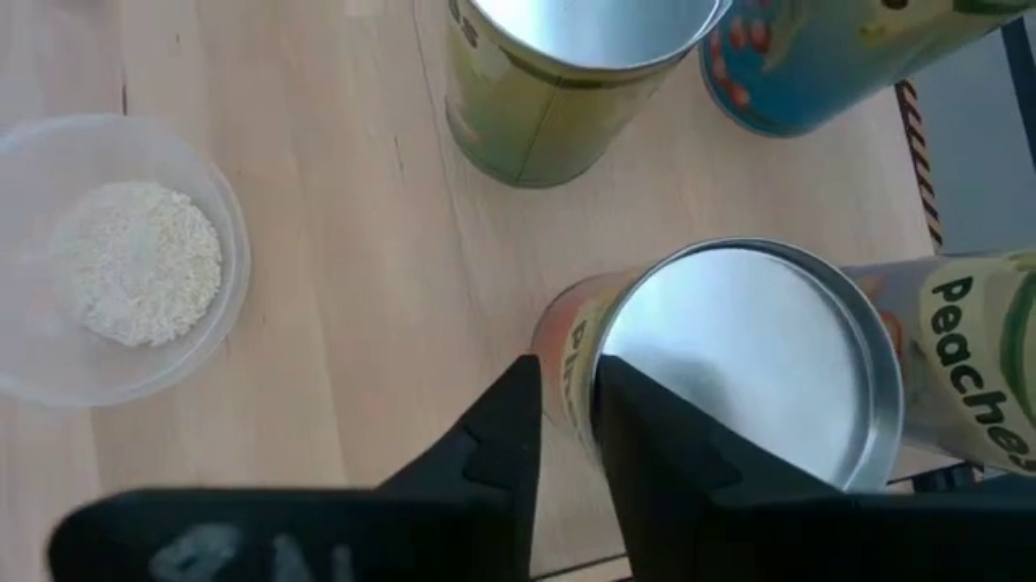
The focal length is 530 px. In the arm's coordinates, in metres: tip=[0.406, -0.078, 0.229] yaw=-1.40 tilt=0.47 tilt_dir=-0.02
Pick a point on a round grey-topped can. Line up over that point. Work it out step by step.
Round grey-topped can: at (747, 325)
Spot straight below the gripper: (497, 354)
Error right in the image ≈ 0.041 m
Error up in the image ≈ 0.011 m
Image right, in the arm's axes = (cos(yaw), sin(yaw)) = (cos(-1.40), sin(-1.40)) = (0.170, -0.985)
Image up, in the arm's axes = (-sin(yaw), cos(yaw)) = (0.985, 0.170)
Move = error right * image right + error up * image up = 0.041 * (0.170, -0.985) + 0.011 * (0.985, 0.170) = (0.018, -0.039) m
Target = tip + move = (0.406, -0.078) + (0.018, -0.039) = (0.424, -0.117) m
Length of the move = sqrt(0.018^2 + (-0.039)^2) = 0.043 m
Lined up before moving (within 0.02 m)? 0.043 >= 0.02, so no
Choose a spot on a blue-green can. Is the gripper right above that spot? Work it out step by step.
Blue-green can: at (800, 55)
Spot straight below the gripper: (497, 354)
Error right in the image ≈ 0.088 m
Error up in the image ≈ 0.103 m
Image right, in the arm's axes = (cos(yaw), sin(yaw)) = (cos(-1.40), sin(-1.40)) = (0.170, -0.985)
Image up, in the arm's axes = (-sin(yaw), cos(yaw)) = (0.985, 0.170)
Move = error right * image right + error up * image up = 0.088 * (0.170, -0.985) + 0.103 * (0.985, 0.170) = (0.116, -0.069) m
Target = tip + move = (0.406, -0.078) + (0.116, -0.069) = (0.522, -0.147) m
Length of the move = sqrt(0.116^2 + (-0.069)^2) = 0.135 m
Lined up (within 0.02 m)? 0.135 >= 0.02, so no
